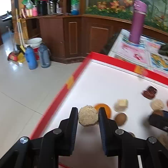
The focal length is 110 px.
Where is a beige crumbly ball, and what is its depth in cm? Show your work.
Position in the image: (87, 118)
Edge pixels: (88, 105), (88, 126)
Apparent size = 126 - 105 = 21 px
Actual size: about 2.3 cm
Distance = focal length * actual size / apparent size = 110 * 2.3 / 21 = 12.0 cm
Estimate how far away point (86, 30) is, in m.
1.356
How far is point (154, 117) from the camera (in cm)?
13.3
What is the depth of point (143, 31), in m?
1.088
